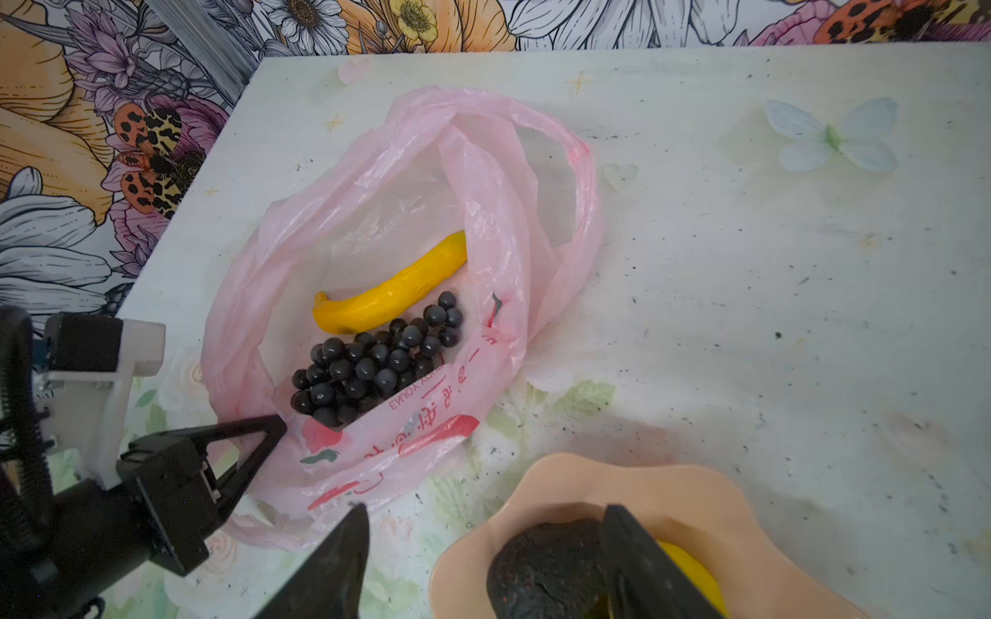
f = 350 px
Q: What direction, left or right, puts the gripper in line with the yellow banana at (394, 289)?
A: The answer is left.
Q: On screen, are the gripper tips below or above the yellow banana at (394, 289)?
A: In the image, the gripper tips are below the yellow banana at (394, 289).
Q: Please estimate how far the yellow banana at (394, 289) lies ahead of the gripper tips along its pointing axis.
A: About 246 millimetres, forward only.
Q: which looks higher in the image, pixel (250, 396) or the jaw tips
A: In the image, pixel (250, 396) appears higher than the jaw tips.
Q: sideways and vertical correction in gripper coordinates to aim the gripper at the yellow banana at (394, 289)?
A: You'd move 83 millimetres left and 30 millimetres down.
